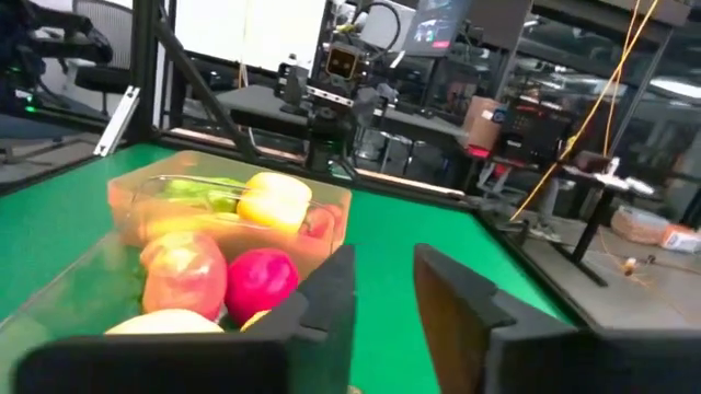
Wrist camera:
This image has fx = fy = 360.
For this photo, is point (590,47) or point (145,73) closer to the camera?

Point (145,73)

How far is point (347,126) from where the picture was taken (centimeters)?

Around 72 centimeters

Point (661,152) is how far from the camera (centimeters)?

Around 403 centimeters

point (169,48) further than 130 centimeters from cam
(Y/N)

N

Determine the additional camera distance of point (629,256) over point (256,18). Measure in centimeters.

Around 88 centimeters

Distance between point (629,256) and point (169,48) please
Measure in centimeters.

Around 472 centimeters

